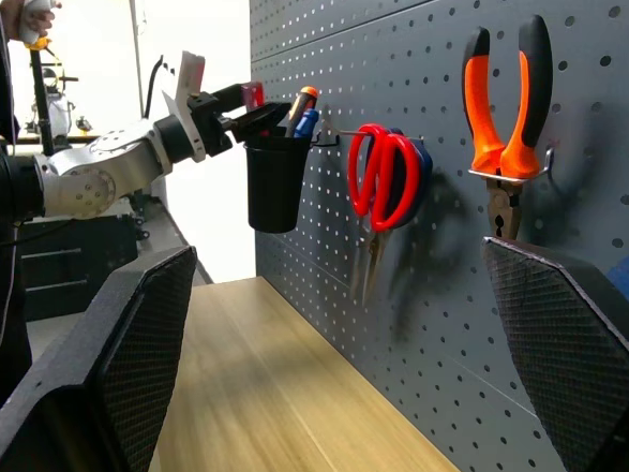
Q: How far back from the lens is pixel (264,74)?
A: The depth is 704 millimetres.
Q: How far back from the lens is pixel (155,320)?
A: The depth is 75 millimetres.
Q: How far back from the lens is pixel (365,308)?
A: The depth is 495 millimetres.
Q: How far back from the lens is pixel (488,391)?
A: The depth is 345 millimetres.
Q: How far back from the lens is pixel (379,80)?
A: The depth is 411 millimetres.
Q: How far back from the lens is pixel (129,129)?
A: The depth is 409 millimetres.
